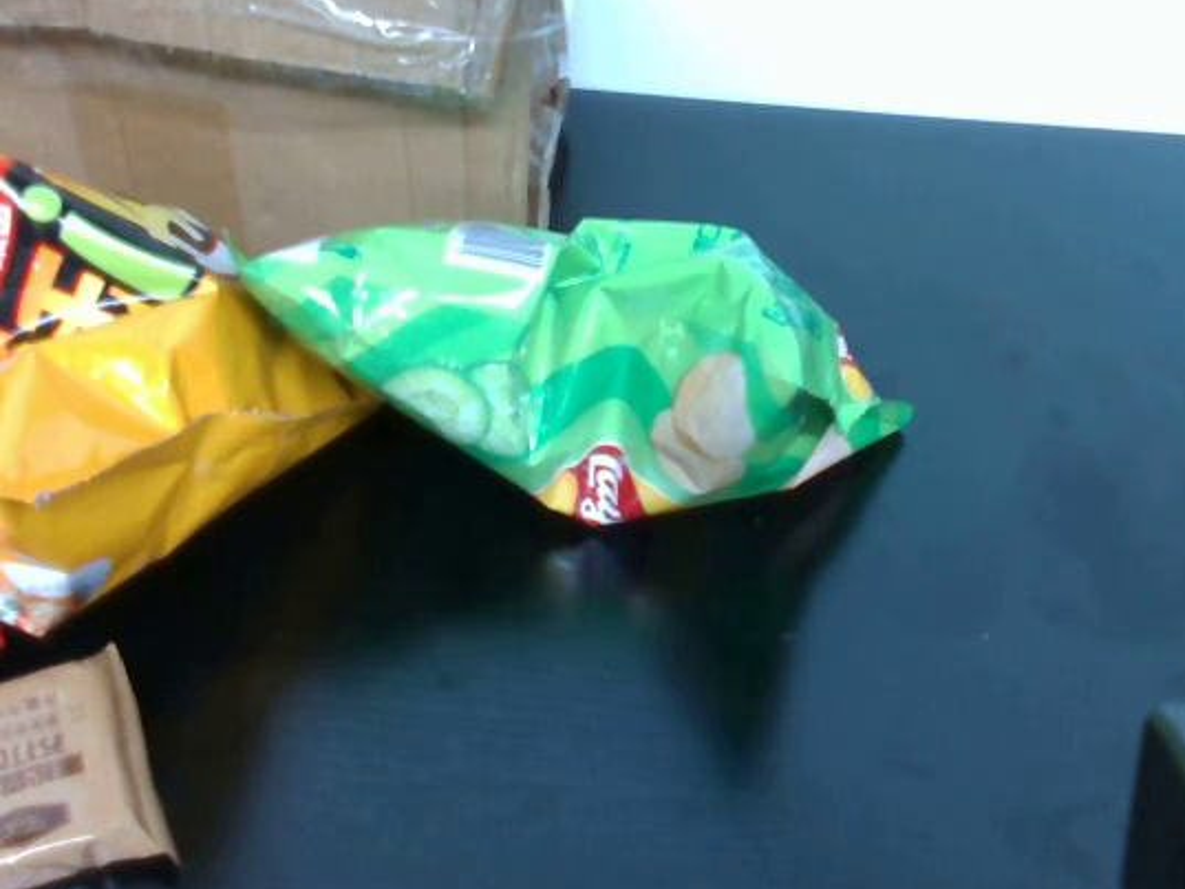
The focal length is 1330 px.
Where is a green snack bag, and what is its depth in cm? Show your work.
Pixel: (630, 369)
Opposite edges: (573, 230), (579, 519)
Size in pixels = √((579 - 573)² + (519 - 230)²) = 289 px
Real size ≈ 8.6 cm
Depth = focal length × real size / size in pixels = 1330 × 8.6 / 289 = 39.6 cm
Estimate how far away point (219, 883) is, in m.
0.312
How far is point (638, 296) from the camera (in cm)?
37.8
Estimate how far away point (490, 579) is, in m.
0.387
